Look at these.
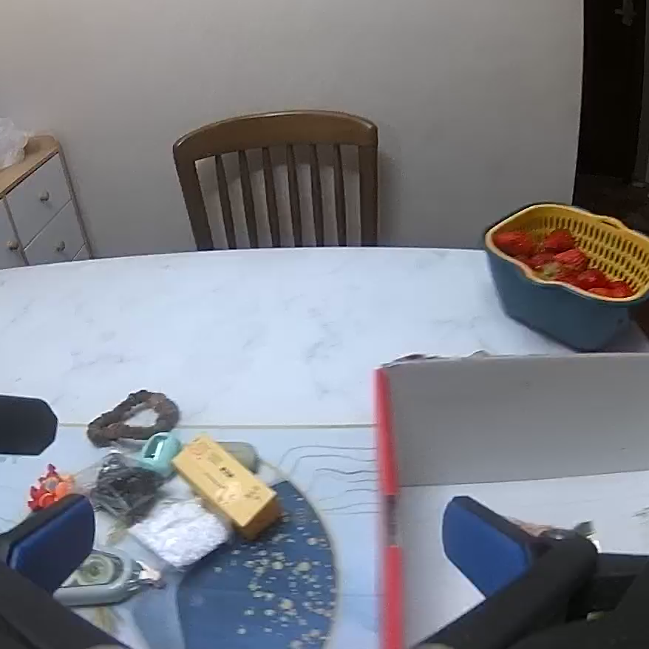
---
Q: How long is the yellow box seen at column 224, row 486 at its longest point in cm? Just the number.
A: 8.0
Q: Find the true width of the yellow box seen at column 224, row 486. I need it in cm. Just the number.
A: 3.8
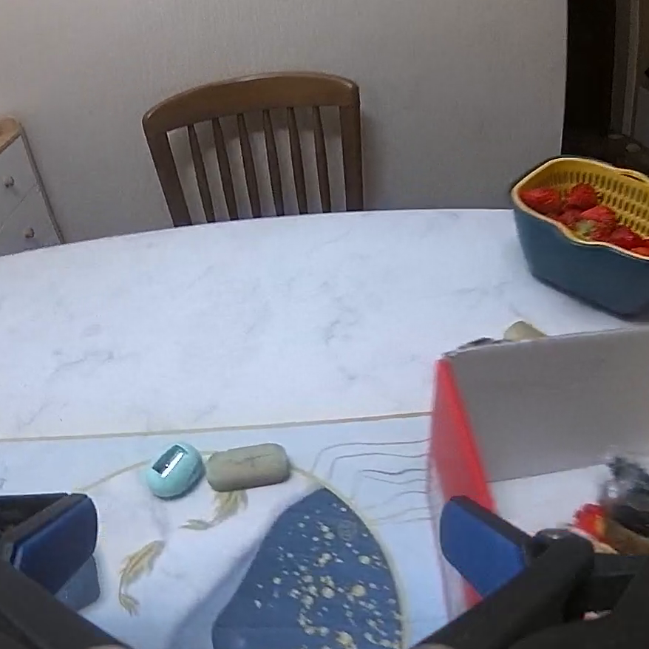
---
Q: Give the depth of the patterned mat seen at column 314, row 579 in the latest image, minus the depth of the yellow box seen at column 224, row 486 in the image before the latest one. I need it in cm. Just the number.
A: -5.8
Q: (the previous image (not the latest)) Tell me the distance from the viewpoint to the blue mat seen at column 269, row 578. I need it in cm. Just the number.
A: 33.5
